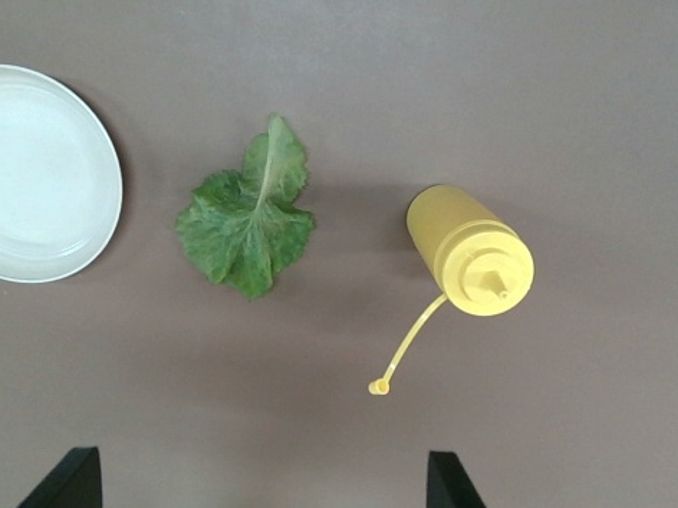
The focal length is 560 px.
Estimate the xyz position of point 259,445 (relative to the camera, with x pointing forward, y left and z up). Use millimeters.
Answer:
(603, 88, -211)

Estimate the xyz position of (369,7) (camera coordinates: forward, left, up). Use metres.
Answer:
(0.479, -0.026, 0.210)

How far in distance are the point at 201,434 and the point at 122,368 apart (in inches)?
4.43

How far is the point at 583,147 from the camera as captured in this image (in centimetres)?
51.9

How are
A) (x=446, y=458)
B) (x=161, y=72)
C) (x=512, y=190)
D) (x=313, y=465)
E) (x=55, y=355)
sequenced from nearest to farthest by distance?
(x=446, y=458) → (x=161, y=72) → (x=512, y=190) → (x=55, y=355) → (x=313, y=465)

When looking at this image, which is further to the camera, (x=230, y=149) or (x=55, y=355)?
(x=55, y=355)

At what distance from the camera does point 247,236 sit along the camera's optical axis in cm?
51.7

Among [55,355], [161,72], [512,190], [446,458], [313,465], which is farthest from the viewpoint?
[313,465]

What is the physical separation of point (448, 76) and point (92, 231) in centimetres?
35.7

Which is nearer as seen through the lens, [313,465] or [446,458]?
[446,458]

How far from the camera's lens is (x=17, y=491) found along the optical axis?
2.008 feet

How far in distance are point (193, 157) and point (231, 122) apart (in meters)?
0.049

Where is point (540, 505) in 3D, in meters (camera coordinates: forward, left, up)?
(0.636, -0.228, -0.286)

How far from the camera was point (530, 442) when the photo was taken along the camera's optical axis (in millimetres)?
611

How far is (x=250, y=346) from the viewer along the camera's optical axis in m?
0.569

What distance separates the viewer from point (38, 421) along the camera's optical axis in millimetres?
587

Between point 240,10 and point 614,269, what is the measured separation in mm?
425

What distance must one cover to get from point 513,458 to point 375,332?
218mm

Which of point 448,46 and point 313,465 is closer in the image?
point 448,46

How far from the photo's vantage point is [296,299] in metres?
0.556

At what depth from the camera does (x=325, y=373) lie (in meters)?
0.581

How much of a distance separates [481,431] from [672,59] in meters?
0.400

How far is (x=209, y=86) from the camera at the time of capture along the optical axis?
49.3 centimetres
